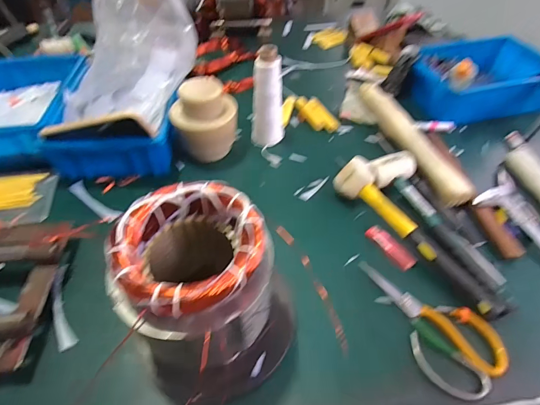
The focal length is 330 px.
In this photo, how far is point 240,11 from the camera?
95.8 centimetres

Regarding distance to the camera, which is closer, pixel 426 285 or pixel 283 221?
pixel 426 285

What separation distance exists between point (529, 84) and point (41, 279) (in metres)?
0.90

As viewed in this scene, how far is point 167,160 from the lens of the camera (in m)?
0.59

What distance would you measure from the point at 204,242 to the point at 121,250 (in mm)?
120

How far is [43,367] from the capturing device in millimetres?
384

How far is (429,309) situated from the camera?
1.351 feet

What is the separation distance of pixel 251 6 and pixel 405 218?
793 millimetres

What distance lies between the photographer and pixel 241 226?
301 millimetres

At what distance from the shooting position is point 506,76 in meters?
0.81

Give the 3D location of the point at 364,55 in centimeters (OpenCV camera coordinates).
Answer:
(25.4, -39.3, 88.4)

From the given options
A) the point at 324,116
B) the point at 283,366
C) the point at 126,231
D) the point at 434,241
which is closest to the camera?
the point at 126,231

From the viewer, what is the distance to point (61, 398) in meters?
0.37

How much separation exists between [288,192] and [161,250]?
0.28m

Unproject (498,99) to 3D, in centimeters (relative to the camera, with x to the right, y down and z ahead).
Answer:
(47.1, -21.4, 68.2)

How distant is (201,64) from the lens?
864mm

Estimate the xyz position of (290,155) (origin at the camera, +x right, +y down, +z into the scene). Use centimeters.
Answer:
(3.9, -8.9, 62.6)

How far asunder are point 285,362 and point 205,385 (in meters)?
0.09

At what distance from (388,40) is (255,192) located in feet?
2.04

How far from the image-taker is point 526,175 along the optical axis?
57.2cm

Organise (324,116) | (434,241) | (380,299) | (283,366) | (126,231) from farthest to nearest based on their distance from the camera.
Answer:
(324,116) → (434,241) → (380,299) → (283,366) → (126,231)

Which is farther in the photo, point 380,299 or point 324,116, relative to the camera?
point 324,116

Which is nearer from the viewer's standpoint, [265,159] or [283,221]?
[283,221]
